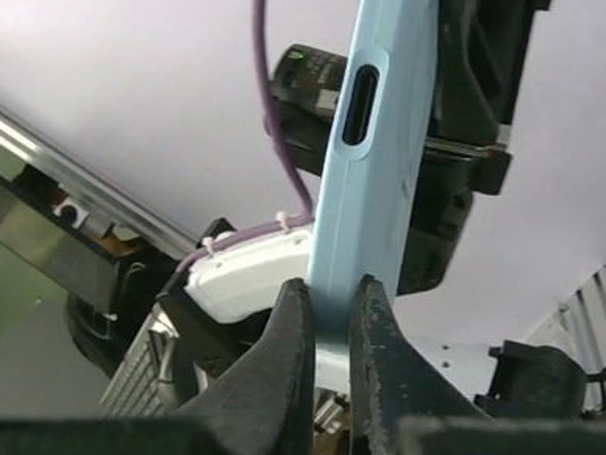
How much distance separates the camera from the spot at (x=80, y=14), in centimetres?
I'd estimate 80.1 cm.
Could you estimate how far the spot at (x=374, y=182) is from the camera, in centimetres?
Estimated at 14.6 cm.
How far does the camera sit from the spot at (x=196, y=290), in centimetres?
I'd say 54.6 cm.
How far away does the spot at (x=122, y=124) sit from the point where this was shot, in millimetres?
About 851 mm from the camera.
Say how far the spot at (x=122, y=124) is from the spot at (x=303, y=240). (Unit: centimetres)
I get 46.3 cm.
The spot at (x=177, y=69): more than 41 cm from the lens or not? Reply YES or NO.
YES
